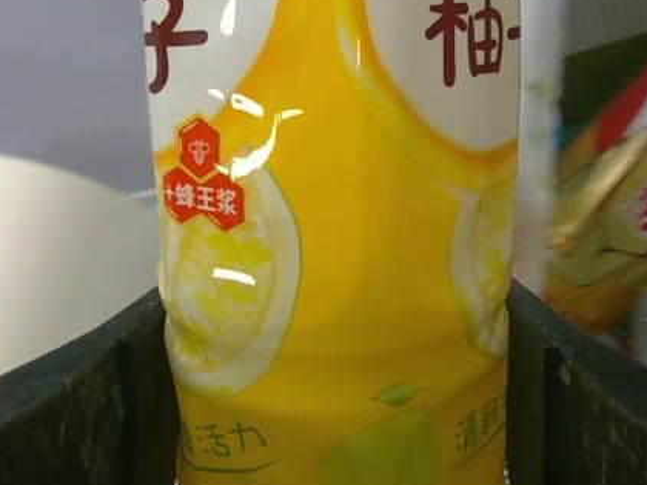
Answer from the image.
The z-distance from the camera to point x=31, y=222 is 52 cm.
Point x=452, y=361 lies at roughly 10 cm from the camera.
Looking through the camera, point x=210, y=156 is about 10 cm away.
